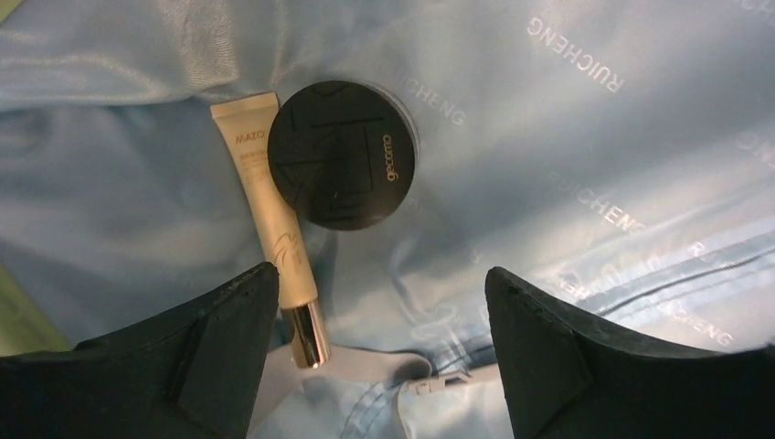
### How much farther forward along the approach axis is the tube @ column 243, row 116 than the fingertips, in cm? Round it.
Approx. 7 cm.

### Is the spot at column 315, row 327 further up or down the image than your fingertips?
The spot at column 315, row 327 is further down in the image.

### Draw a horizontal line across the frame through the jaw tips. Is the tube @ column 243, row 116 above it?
Yes.

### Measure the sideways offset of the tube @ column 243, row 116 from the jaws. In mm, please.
Estimate: 62 mm to the left.

